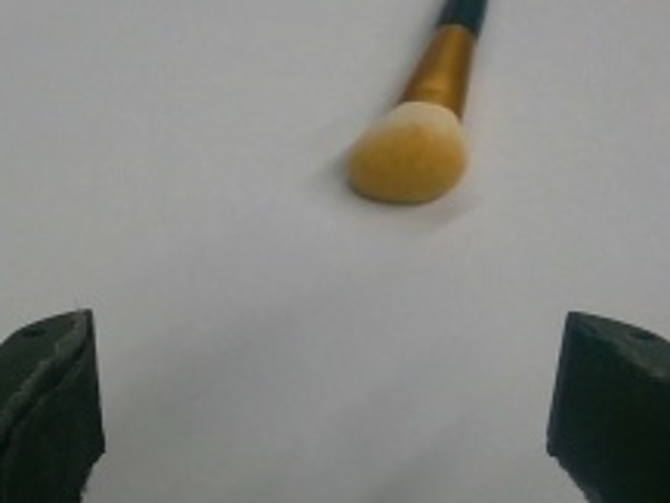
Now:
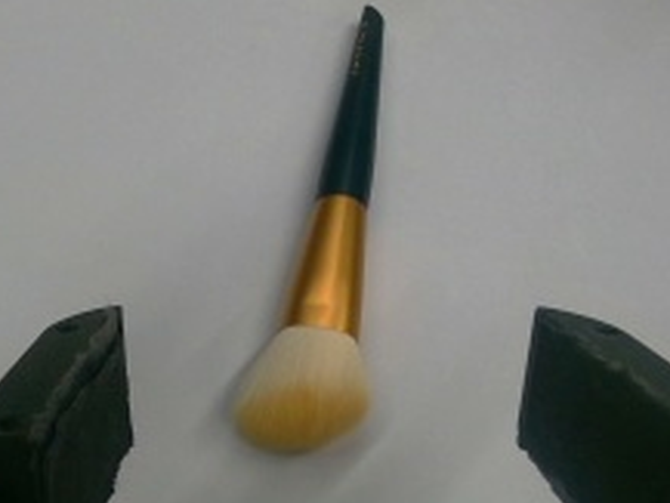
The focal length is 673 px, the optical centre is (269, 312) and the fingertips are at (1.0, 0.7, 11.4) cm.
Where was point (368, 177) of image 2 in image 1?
[480, 22]
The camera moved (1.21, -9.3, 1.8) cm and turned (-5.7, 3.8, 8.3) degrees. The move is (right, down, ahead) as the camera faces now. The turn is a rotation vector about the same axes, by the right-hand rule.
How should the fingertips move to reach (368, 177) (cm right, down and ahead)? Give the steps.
Match in image 1: (480, 22)
Lens distortion: small
Without the rotation = (480, 22) rotated by (5.7, -3.8, -8.3) degrees = (391, -81)
Shift in y = -81 - 177 = -258 px
Pixels from centre = -81 - 312 = -393 px
Depth = (focal length * move down - pixels from centre * move ahead) / shift = (673 * (-9.3) - (-393) * 1.8) / (-258) = (-6258.9 - (-707.4)) / (-258) = -5551.5 / (-258) = 21.5 cm
Right of the camera = (x - centre x) * depth / focal length = (368 - 269) * 21.5 / 673 = 3.2 cm
Down from the camera = (y - centre y) * depth / focal length = (177 - 312) * 21.5 / 673 = -4.3 cm
From the fingertips = (right, down, depth) - fingertips = (3.2, -4.3, 21.5) - (1.0, 0.7, 11.4) = (2.2, -5.0, 10.1) cm
Between the fingers? no
